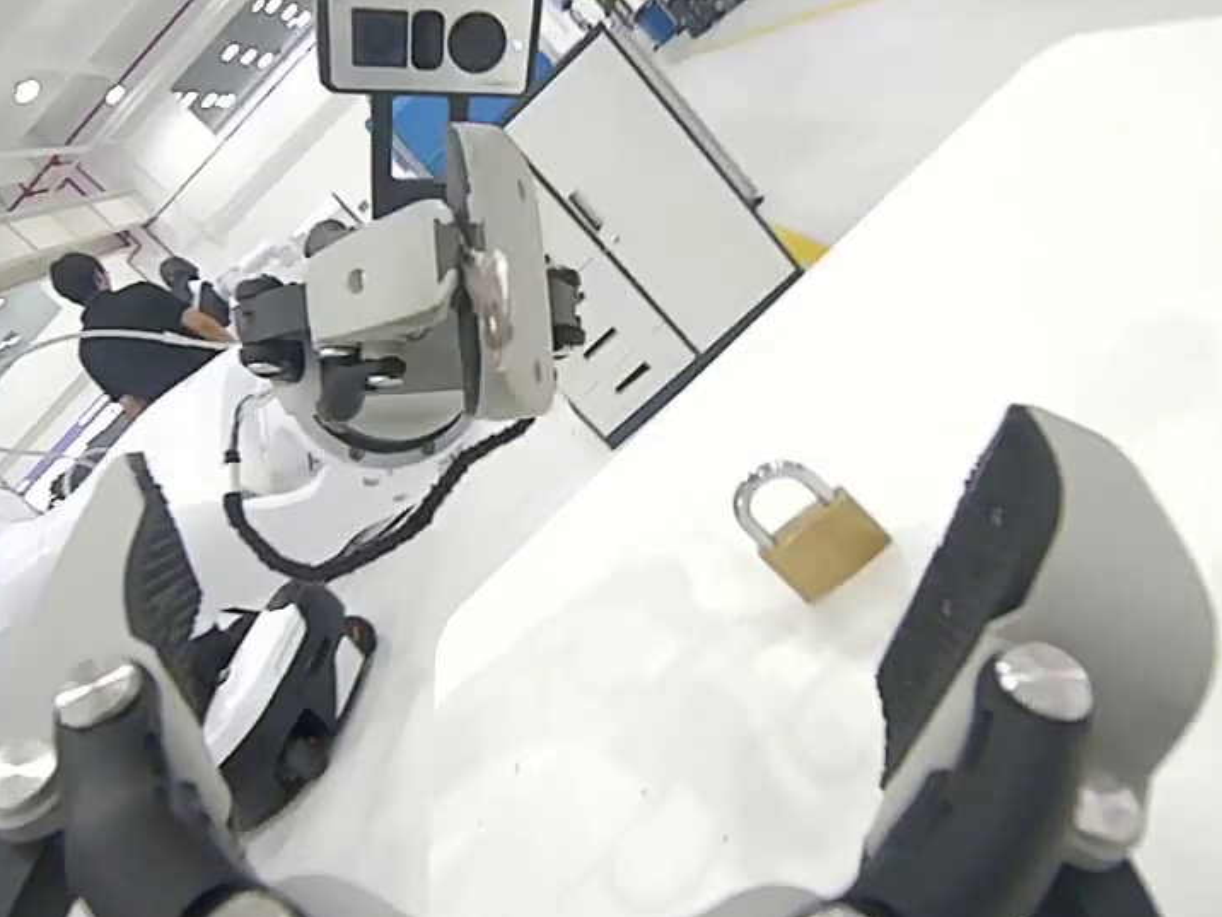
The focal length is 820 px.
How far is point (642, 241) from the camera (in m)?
2.086
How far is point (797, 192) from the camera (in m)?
2.922
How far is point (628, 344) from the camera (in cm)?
218.3
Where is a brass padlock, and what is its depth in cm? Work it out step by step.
Pixel: (832, 540)
Opposite edges: (765, 562), (839, 489)
Apparent size = √((839 − 765)² + (562 − 489)²) = 104 px
Real size ≈ 4.1 cm
Depth = focal length × real size / apparent size = 820 × 4.1 / 104 = 32.3 cm
